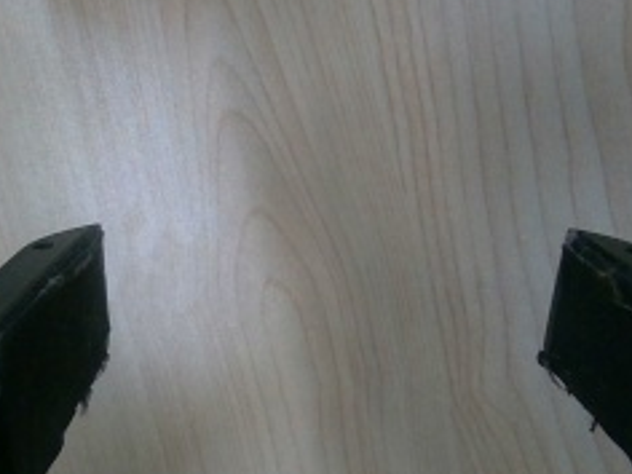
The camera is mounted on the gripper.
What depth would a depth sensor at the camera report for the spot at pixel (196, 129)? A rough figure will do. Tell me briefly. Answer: About 6 inches from the camera.
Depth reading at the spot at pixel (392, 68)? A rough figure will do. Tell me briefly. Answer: 6 inches.
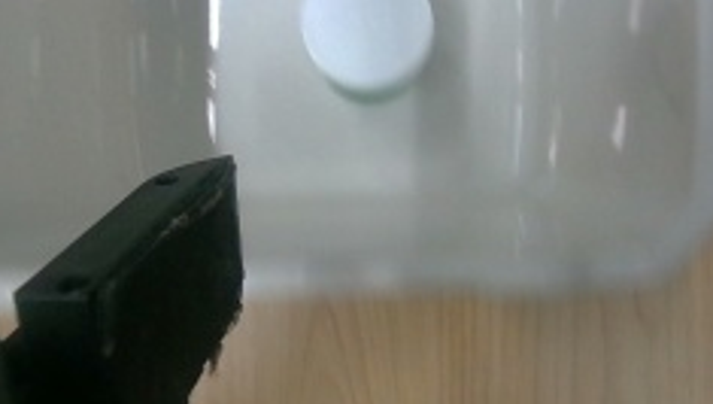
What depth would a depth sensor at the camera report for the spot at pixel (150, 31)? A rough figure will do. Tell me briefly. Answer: About 10 inches from the camera.
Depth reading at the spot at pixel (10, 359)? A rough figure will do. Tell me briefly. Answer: 3 inches.
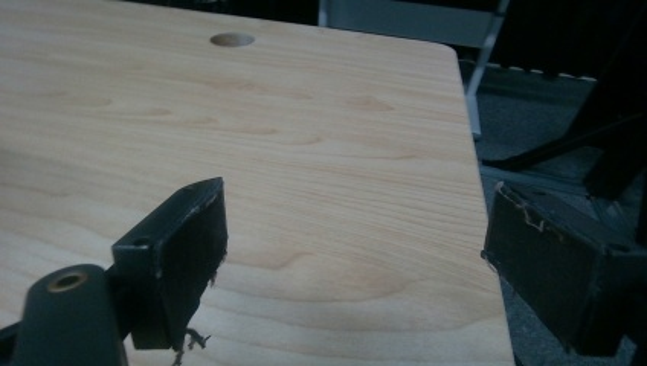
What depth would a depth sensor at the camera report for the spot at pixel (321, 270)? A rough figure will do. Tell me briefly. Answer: About 6 inches from the camera.
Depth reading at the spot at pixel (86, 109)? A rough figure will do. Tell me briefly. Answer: 9 inches.
